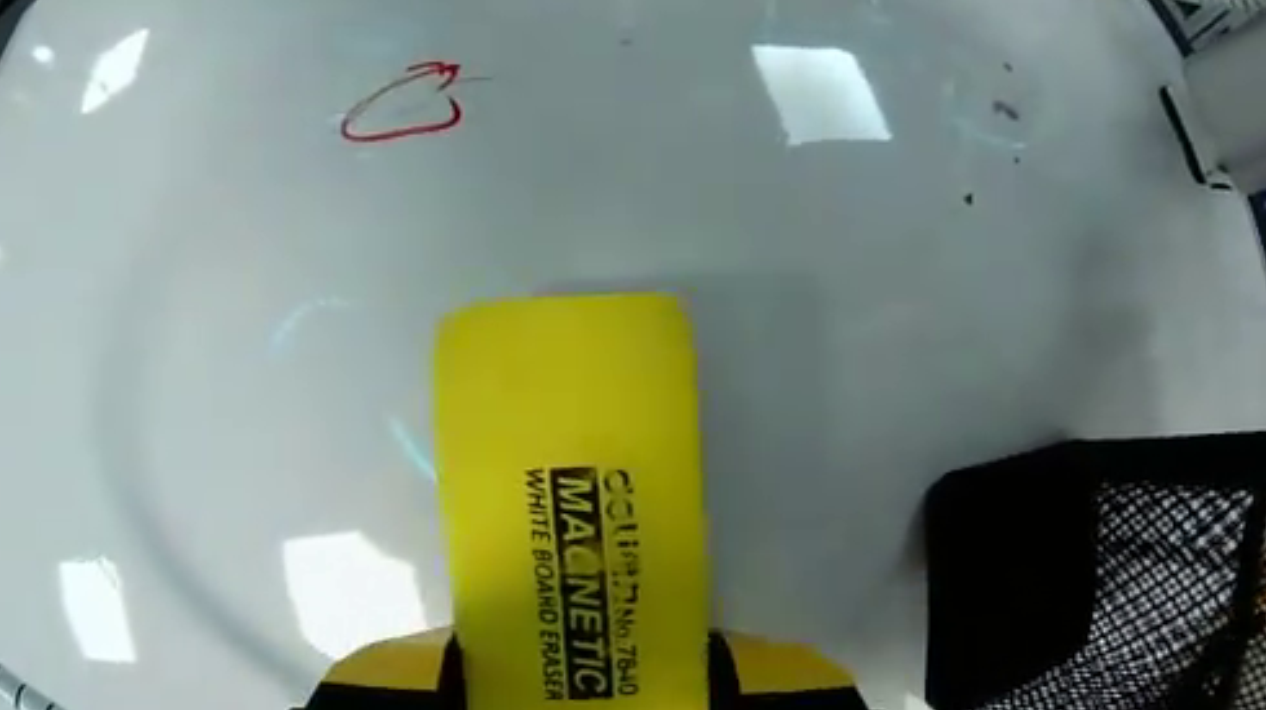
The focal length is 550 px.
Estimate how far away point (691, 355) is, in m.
0.092
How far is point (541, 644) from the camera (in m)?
0.086
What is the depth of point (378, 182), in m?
0.131
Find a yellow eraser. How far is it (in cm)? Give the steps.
Location: (564, 391)
Edges: (451, 565), (703, 549)
Size in the image = sqrt((703 - 451)^2 + (565 - 549)^2) = 253 px
Actual size ≈ 4.3 cm
Distance = focal length * actual size / size in the image = 550 * 4.3 / 253 = 9.3 cm
